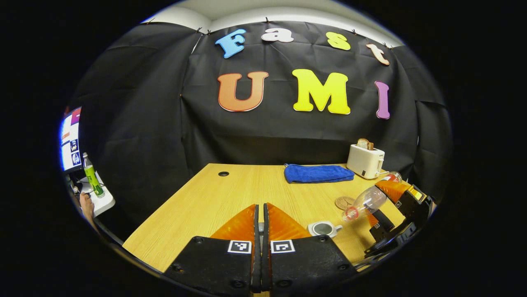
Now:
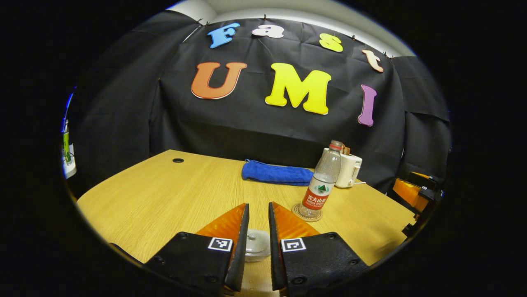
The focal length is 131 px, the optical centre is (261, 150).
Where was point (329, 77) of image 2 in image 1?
[346, 78]
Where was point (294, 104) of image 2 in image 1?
[320, 108]
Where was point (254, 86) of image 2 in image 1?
[280, 94]
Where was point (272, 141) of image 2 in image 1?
[305, 145]
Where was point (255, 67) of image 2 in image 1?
[276, 74]
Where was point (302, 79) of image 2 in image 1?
[323, 83]
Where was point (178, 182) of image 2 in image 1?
[235, 194]
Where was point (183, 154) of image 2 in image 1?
[225, 166]
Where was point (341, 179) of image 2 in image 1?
[368, 171]
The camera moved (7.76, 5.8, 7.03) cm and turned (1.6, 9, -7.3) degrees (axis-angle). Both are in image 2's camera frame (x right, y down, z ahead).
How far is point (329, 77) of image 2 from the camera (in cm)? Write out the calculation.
In image 1: (346, 78)
Lens distortion: too large to triangulate
Depth by eye ≈ 56.7 cm
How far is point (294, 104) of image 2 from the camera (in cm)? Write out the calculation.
In image 1: (320, 108)
Lens distortion: too large to triangulate
Depth by eye ≈ 60.8 cm
